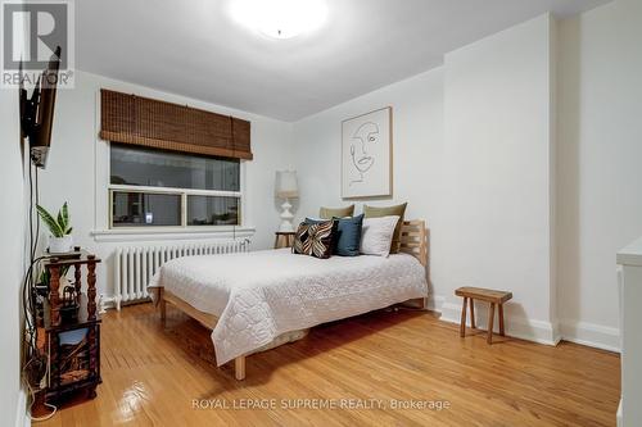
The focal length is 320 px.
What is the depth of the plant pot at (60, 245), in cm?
193.2
